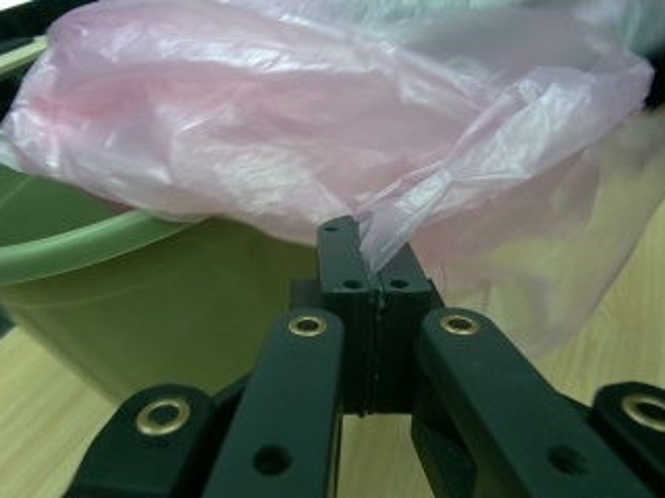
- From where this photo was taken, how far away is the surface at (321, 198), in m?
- approximately 0.124 m
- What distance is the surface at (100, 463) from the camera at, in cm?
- approximately 5.1 cm
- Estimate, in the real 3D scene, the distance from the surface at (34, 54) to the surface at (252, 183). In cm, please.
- approximately 168.6 cm
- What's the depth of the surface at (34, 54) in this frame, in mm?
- approximately 1397 mm
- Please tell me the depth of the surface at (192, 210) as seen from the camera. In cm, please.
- approximately 12.5 cm
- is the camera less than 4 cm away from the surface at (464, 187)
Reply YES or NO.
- NO
